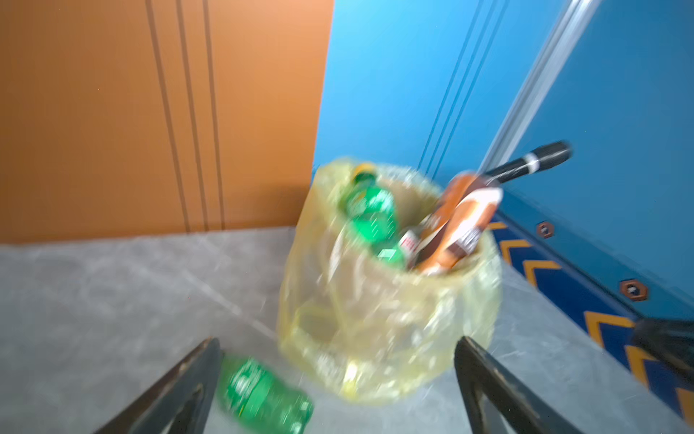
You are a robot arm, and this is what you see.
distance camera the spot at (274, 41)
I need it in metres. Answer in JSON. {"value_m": 0.424}
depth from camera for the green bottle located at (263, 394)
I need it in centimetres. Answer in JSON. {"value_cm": 29.0}
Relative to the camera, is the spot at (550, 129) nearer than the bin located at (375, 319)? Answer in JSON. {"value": false}
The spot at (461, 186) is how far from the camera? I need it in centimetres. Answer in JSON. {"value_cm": 28.1}
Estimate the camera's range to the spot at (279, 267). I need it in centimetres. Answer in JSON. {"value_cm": 52.1}
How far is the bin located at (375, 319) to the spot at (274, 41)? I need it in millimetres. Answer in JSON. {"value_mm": 446}
